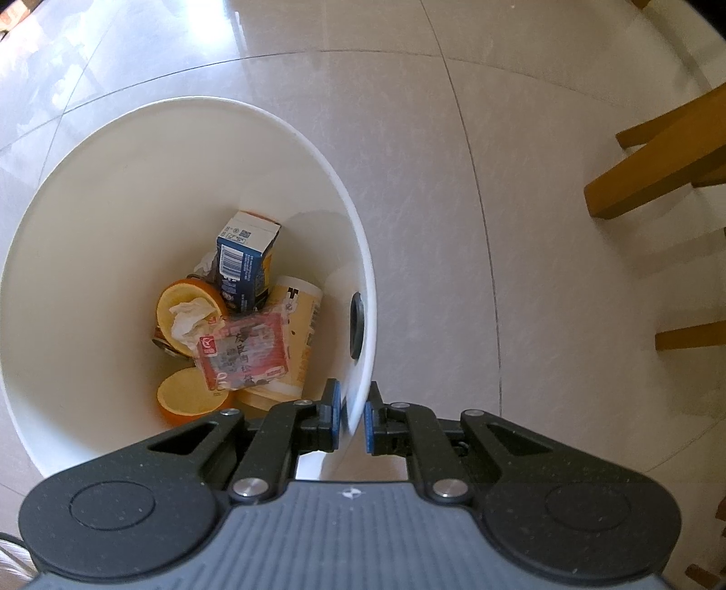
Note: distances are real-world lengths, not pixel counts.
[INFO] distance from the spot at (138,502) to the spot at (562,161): 0.636 m
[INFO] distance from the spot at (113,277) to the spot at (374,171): 0.340 m
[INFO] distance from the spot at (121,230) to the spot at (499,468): 0.264 m
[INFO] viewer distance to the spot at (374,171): 0.418 m
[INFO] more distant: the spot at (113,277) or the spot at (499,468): the spot at (113,277)
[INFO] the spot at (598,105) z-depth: 0.478 m
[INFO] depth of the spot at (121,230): 0.195 m
